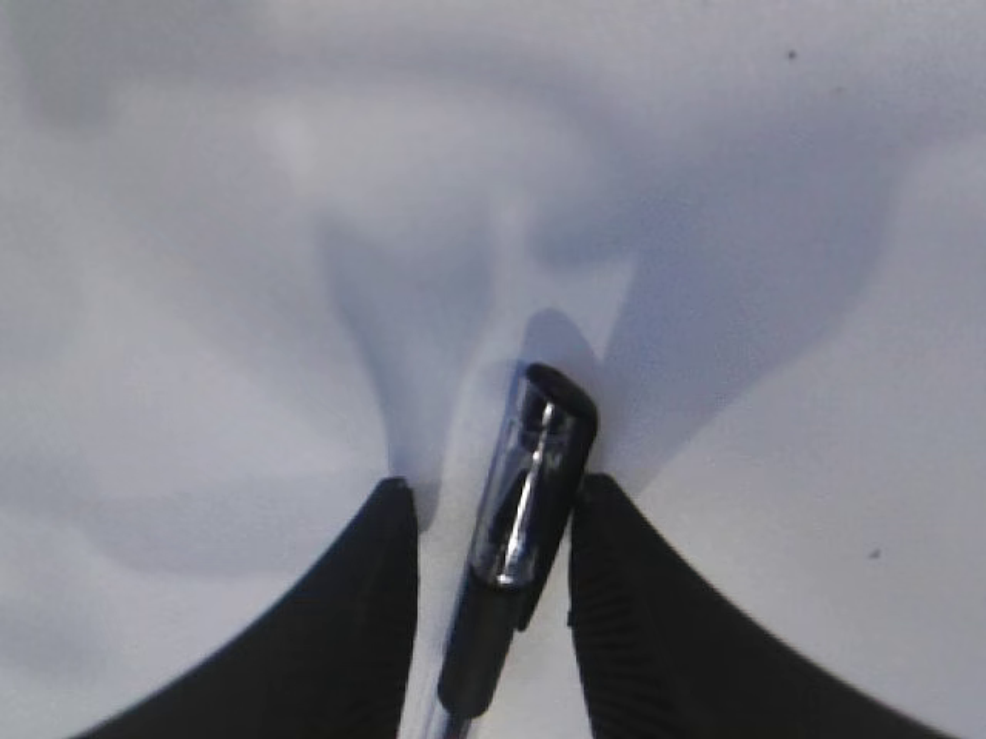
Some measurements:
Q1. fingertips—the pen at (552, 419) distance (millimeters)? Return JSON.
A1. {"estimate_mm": 22}

